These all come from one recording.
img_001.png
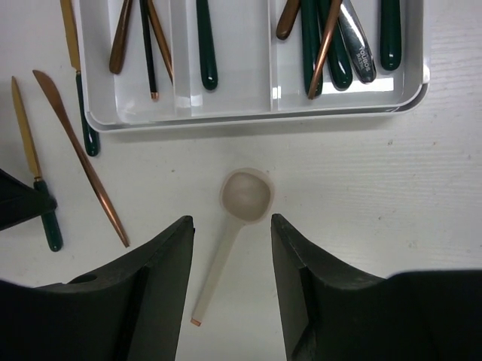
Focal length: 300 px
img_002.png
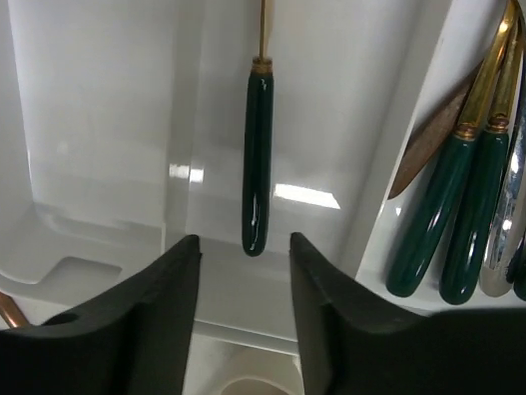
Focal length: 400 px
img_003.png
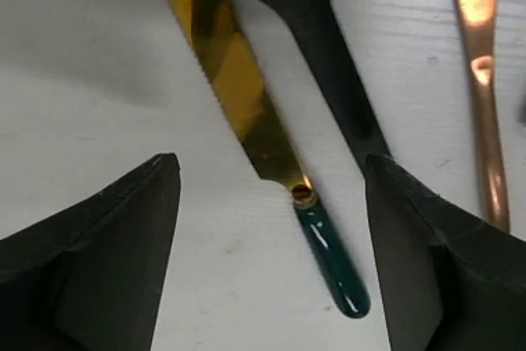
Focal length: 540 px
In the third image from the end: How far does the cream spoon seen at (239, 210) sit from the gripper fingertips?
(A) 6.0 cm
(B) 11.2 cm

(B)

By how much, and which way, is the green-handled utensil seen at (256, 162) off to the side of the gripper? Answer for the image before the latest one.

right by 0.5 cm

